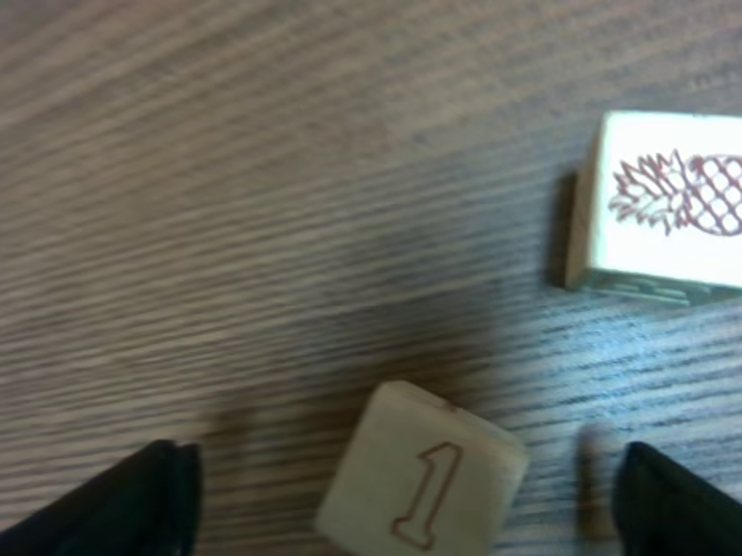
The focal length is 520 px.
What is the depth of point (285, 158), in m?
0.143
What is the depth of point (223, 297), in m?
0.141
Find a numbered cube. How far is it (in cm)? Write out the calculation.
Pixel: (430, 470)
Endpoints: (346, 454), (500, 525)
Span in the image = sqrt((500 - 346)^2 + (525 - 454)^2) = 170 px
True span ≈ 3.0 cm
Distance = focal length * true span / span in the image = 520 * 3.0 / 170 = 9.2 cm
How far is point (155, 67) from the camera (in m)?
0.157
